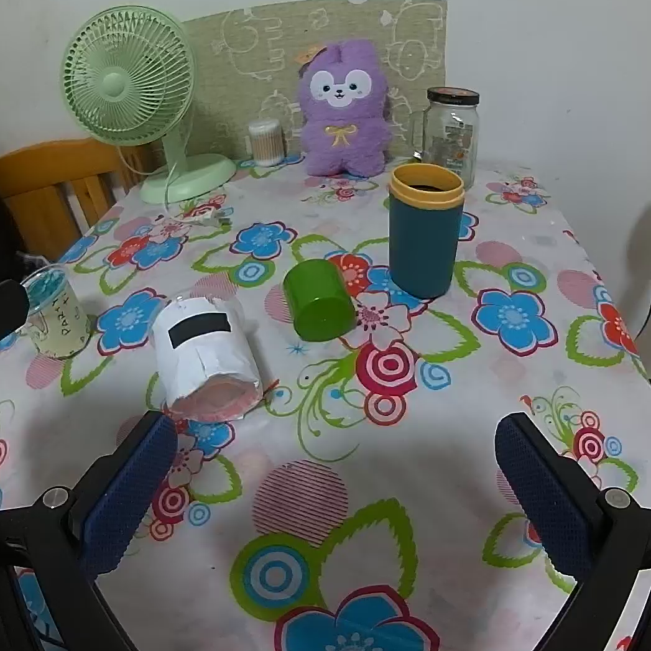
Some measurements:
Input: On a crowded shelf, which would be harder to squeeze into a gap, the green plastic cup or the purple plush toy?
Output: The purple plush toy.
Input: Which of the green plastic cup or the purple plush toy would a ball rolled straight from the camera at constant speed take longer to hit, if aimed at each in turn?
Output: The purple plush toy.
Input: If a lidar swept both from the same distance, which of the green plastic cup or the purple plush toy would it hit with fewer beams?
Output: The green plastic cup.
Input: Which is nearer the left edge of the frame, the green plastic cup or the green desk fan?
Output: The green desk fan.
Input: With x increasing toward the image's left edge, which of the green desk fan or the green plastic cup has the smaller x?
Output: The green plastic cup.
